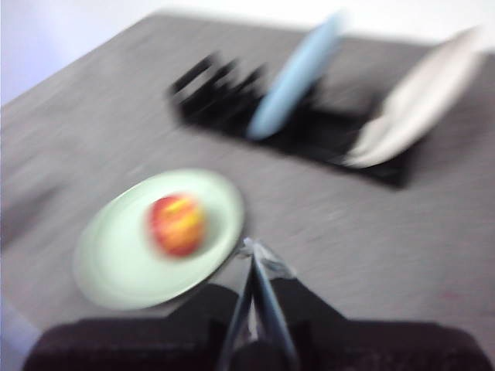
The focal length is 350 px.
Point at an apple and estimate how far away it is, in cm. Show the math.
Pixel: (176, 224)
Endpoints: (168, 195), (186, 255)
Apparent span = √((186 - 168)² + (255 - 195)²) = 63 px
Real span ≈ 7.8 cm
Distance = focal length × real span / apparent span = 350 × 7.8 / 63 = 43.3 cm
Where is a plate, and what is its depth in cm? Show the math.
Pixel: (117, 256)
Endpoints: (80, 287), (238, 191)
Apparent span = √((238 - 80)² + (287 - 191)²) = 185 px
Real span ≈ 23.9 cm
Distance = focal length × real span / apparent span = 350 × 23.9 / 185 = 45.2 cm
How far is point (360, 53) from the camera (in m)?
0.725
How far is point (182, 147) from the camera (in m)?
0.598
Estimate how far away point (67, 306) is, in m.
0.418
